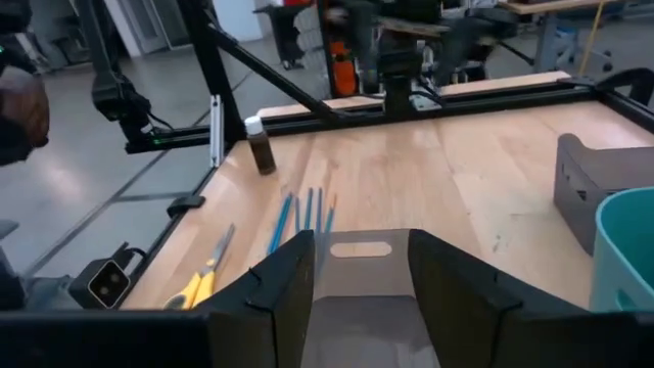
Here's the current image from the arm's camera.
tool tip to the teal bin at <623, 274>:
175 mm.
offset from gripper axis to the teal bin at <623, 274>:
Right 155 mm, then down 55 mm.
